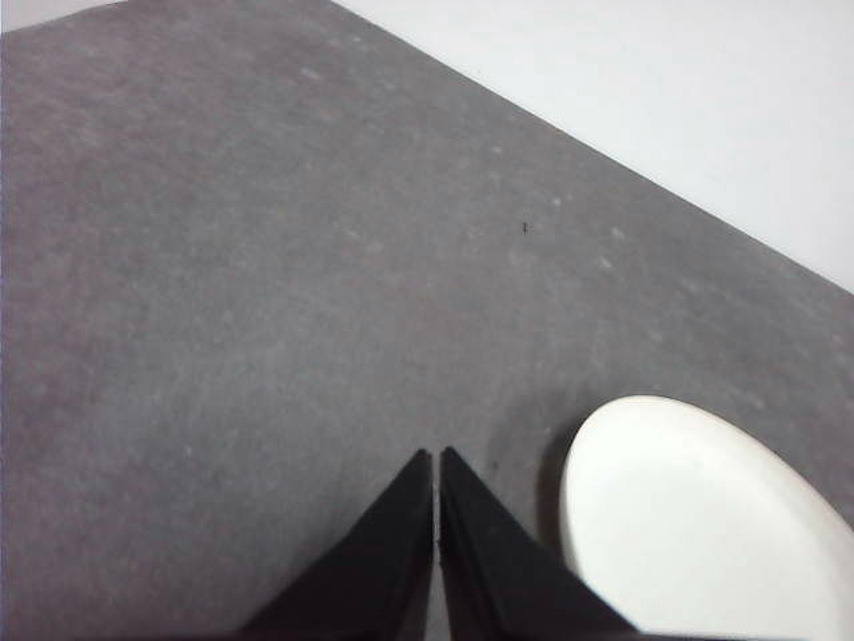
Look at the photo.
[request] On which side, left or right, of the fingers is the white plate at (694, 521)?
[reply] Right.
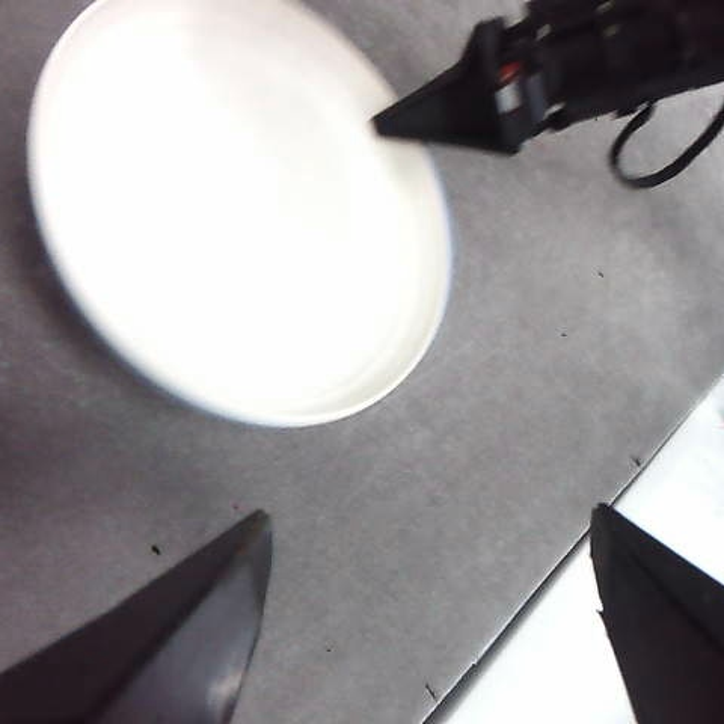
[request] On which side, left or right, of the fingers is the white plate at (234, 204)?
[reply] Left.
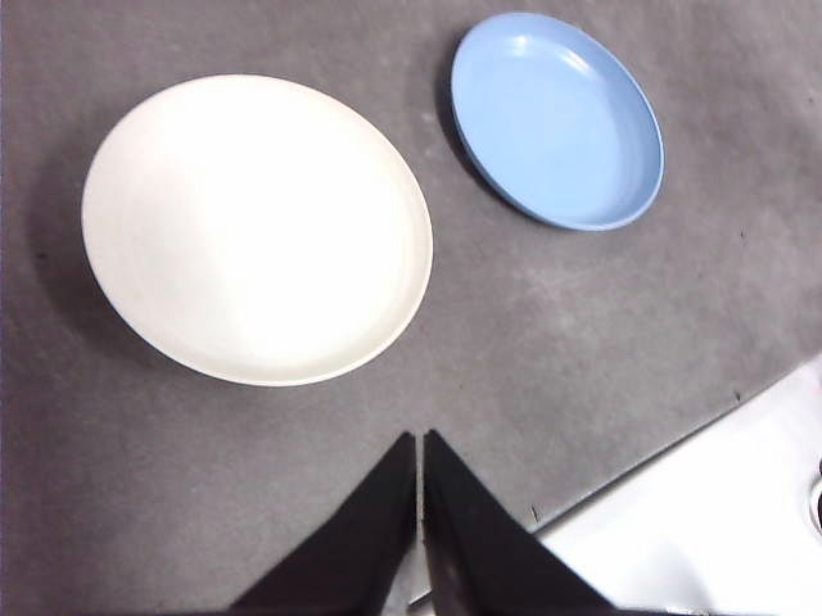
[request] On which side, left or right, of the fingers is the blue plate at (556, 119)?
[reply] Right.
